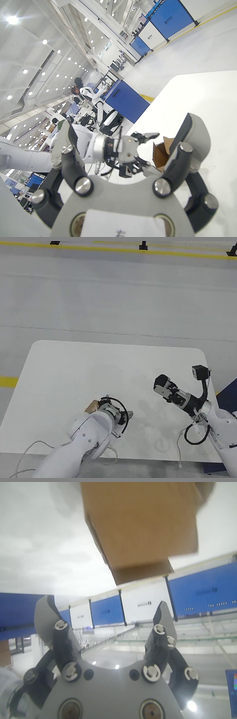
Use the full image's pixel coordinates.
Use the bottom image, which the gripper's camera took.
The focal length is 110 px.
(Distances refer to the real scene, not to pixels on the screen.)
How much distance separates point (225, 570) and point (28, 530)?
3334 mm

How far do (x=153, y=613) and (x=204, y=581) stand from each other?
1394 millimetres

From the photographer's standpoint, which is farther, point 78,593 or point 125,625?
point 125,625

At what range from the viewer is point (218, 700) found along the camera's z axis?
2.68 m

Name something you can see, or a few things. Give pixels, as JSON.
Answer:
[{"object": "carton", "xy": [141, 526]}]

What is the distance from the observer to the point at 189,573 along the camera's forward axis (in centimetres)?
269.8

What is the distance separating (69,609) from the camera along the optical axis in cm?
500.3

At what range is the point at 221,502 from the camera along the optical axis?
0.16 m

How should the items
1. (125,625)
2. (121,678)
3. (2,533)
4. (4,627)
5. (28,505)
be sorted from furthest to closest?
(125,625)
(4,627)
(2,533)
(28,505)
(121,678)

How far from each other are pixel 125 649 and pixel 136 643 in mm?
631

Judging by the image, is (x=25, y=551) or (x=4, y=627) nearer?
(x=25, y=551)

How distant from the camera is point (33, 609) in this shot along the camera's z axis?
1.676ft

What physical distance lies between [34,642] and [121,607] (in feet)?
14.45

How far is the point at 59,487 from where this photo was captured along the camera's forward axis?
0.350 ft

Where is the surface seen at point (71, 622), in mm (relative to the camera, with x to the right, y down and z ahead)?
(-2168, 1040, 4884)

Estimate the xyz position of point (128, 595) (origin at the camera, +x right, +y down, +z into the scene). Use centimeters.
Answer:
(33.7, -15.0, 351.3)

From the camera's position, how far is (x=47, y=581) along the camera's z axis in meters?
0.36

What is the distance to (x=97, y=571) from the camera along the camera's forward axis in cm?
35.8
